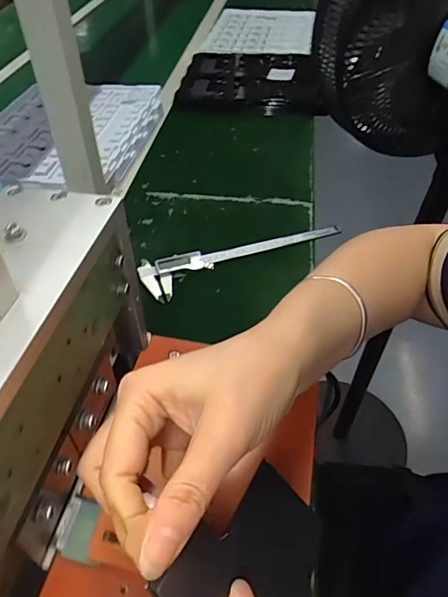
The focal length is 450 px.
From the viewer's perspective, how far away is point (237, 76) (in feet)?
3.255

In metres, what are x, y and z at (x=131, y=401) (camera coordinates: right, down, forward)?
(-0.041, 0.045, 0.195)

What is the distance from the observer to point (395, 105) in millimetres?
634

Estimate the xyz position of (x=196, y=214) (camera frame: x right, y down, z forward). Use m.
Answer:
(-0.042, -0.126, 0.670)

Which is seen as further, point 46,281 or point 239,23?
point 239,23

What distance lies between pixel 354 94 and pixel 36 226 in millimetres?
519

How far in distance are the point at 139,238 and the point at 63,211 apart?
366 mm

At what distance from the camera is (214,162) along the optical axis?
2.614 ft

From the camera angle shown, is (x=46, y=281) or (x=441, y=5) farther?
(x=441, y=5)

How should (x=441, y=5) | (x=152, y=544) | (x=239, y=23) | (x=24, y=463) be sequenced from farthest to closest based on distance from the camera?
(x=239, y=23), (x=441, y=5), (x=24, y=463), (x=152, y=544)

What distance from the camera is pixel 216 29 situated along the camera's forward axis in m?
1.249

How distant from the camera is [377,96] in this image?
24.48 inches

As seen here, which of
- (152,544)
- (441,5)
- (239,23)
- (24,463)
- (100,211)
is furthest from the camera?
(239,23)

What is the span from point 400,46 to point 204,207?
367mm

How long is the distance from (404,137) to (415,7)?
16.2 centimetres

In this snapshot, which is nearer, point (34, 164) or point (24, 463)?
point (24, 463)

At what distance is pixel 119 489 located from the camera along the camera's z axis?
180 millimetres

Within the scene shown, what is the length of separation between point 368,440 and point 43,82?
1057 mm

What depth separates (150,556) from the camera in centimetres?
16.6

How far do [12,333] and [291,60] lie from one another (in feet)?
3.432

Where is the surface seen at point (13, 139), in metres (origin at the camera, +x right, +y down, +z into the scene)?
(-0.372, -0.280, 0.768)

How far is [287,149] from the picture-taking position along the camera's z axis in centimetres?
86.1

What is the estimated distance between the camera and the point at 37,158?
0.713 metres
